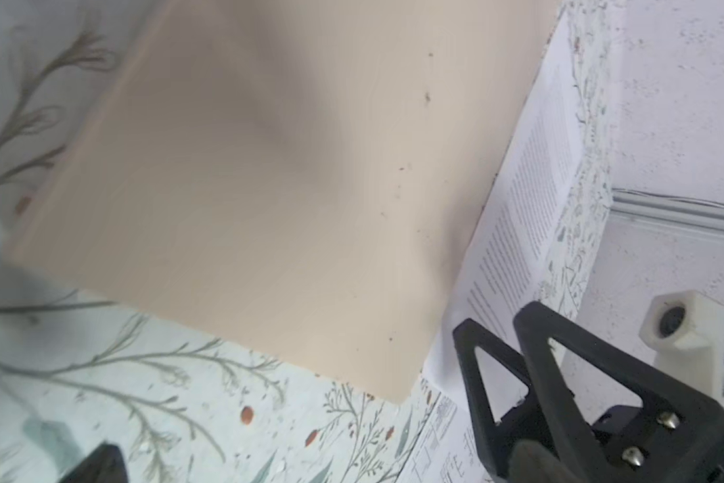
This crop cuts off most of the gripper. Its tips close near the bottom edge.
Along the gripper's pointing direction, would the tan cardboard folder lie beyond a 4 cm advance?
yes

Check whether the tan cardboard folder lies right of the TCP.
no

